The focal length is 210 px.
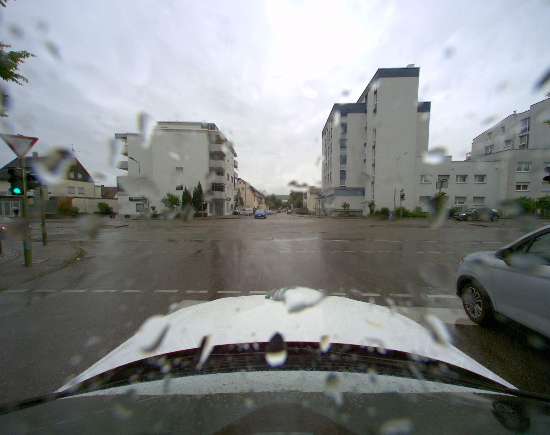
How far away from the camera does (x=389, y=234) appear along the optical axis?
47.6 ft

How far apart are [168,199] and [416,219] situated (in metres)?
35.5

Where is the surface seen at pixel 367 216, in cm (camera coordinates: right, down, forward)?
(1328, 2, 3076)

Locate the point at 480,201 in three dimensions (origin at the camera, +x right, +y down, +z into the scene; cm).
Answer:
(3073, -226, 3140)

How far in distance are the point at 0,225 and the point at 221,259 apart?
19.3 meters

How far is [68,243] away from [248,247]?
11339mm

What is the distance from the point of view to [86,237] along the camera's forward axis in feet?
47.7

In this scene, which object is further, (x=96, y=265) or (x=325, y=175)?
(x=325, y=175)

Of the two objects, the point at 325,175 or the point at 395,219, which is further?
the point at 325,175

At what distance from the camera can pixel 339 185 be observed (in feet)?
121

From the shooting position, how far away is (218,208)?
132ft

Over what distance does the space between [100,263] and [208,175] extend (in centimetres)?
3039

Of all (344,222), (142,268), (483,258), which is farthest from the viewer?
(344,222)

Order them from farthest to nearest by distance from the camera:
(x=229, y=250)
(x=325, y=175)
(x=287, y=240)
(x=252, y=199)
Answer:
(x=252, y=199) → (x=325, y=175) → (x=287, y=240) → (x=229, y=250)

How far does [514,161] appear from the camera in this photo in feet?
97.1

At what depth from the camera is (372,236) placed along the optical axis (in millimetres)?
13693

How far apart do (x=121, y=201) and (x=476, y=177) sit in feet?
188

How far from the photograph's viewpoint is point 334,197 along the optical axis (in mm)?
37047

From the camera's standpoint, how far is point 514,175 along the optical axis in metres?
29.7

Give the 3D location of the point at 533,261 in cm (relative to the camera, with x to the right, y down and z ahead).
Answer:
(274, 47, 221)

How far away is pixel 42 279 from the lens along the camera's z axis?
5.47 metres

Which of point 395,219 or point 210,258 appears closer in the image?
point 210,258

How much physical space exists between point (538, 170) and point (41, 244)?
5457cm
